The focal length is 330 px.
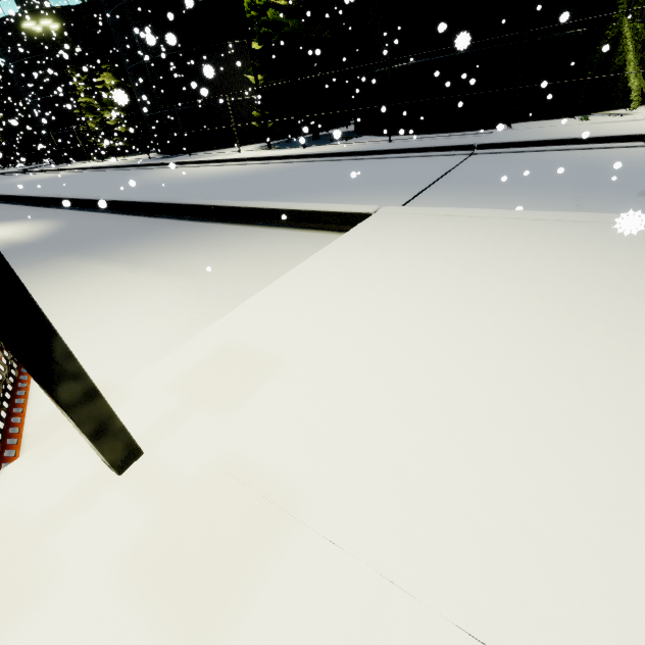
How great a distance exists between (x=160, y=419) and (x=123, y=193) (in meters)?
14.7

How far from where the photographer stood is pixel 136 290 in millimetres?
4871

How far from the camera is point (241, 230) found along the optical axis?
7794mm

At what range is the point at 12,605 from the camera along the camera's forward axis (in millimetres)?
1542

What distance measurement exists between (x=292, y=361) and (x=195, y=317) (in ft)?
6.51

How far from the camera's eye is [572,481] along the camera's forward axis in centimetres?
167

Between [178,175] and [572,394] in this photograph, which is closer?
[572,394]

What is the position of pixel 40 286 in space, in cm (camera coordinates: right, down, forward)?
(-476, -61, 553)

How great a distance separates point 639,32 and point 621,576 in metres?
19.3

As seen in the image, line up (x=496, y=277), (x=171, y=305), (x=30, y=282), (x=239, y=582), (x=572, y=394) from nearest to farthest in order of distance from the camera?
(x=239, y=582) < (x=572, y=394) < (x=496, y=277) < (x=171, y=305) < (x=30, y=282)

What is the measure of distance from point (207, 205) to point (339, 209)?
13.1 ft

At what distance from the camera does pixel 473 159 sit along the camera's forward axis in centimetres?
1019

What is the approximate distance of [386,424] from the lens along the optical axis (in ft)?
6.90

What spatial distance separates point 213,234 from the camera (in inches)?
307

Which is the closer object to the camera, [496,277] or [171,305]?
[496,277]

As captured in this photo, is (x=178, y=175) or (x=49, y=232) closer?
(x=49, y=232)

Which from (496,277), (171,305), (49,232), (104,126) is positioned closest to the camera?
(496,277)

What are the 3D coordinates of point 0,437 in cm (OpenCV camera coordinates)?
(-261, 93, 265)

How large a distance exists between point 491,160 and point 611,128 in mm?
4248

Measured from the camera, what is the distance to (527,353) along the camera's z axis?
2.47 m

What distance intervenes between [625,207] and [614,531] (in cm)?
602

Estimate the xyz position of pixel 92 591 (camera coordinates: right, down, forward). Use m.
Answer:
(-1.08, 1.27, 1.54)

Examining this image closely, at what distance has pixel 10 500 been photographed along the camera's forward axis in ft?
6.58
